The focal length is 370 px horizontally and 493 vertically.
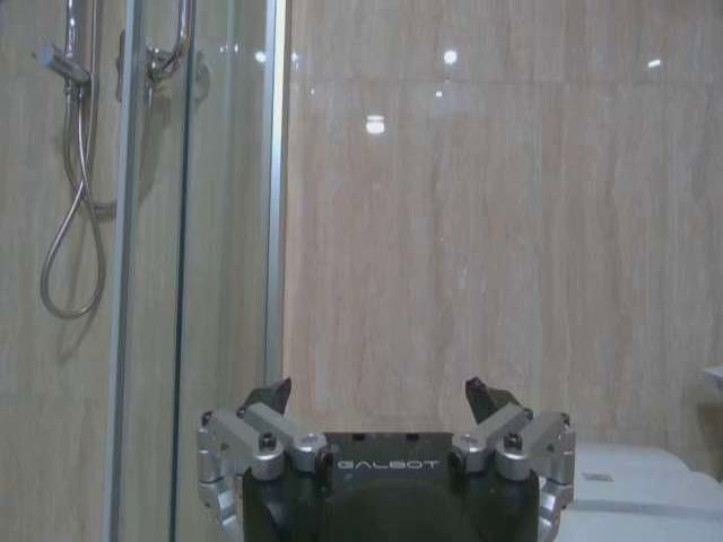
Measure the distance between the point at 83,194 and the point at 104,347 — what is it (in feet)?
0.875

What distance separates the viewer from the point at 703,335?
2.405 ft

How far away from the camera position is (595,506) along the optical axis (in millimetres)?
520

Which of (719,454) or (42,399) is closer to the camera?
(719,454)

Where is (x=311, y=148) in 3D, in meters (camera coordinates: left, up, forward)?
(0.115, 0.218, 0.843)

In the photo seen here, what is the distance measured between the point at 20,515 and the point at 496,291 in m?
1.108

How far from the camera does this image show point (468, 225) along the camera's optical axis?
791 millimetres

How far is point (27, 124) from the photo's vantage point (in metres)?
0.896

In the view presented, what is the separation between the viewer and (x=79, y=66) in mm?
806

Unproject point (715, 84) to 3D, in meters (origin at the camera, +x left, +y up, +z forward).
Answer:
(-0.776, 0.313, 0.793)

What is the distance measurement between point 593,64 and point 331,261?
0.674 metres

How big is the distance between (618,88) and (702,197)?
24.3cm

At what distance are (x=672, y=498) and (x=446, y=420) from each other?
35.7 centimetres

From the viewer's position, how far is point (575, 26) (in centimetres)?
82.4

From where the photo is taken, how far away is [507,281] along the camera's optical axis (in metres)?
0.772

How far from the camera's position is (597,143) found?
791 millimetres

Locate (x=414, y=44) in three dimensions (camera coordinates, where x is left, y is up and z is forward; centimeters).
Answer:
(-12.2, 40.3, 85.0)

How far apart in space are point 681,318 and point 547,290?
0.271 metres

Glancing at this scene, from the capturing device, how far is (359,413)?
0.764m
